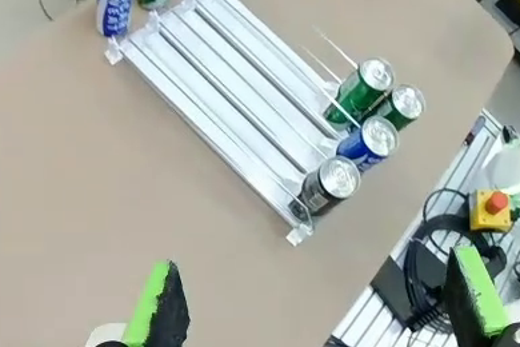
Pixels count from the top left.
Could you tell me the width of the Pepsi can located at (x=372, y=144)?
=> 2.5 inches or so.
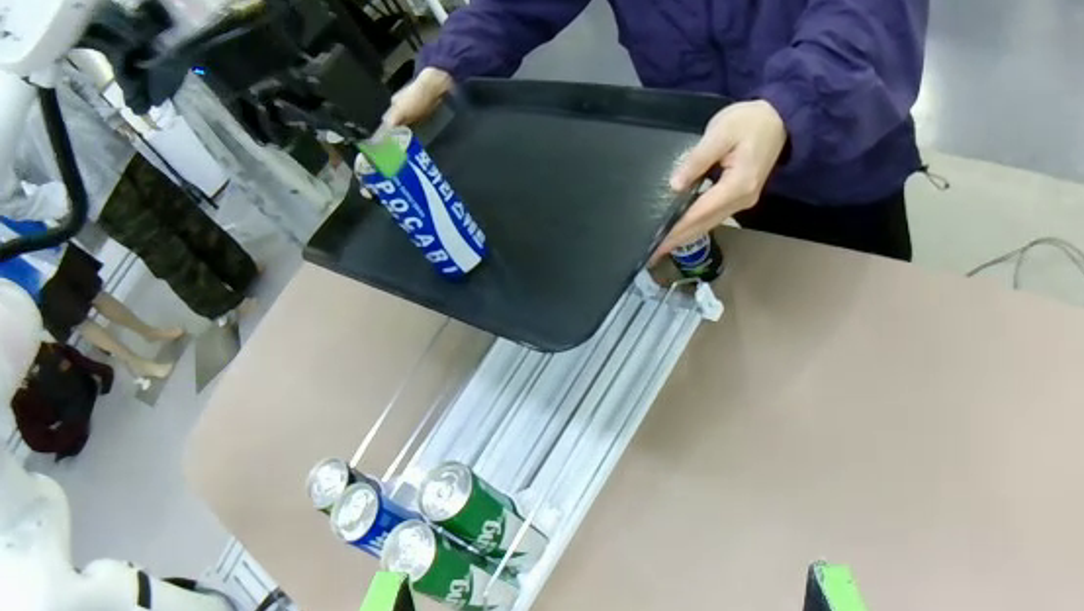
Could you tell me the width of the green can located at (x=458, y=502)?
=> 1.8 inches or so.
